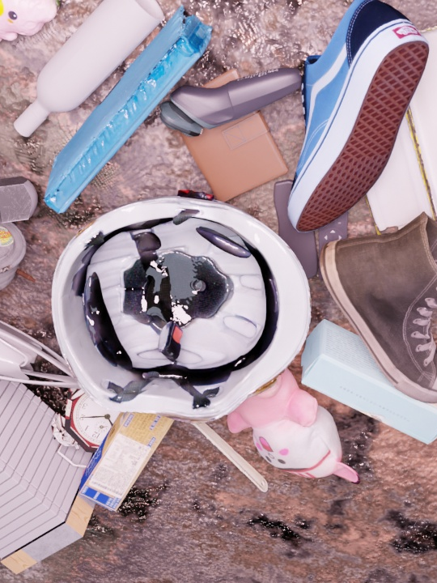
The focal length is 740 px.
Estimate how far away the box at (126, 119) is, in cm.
74.8
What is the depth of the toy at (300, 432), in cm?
90.4
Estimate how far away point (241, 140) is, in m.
0.774
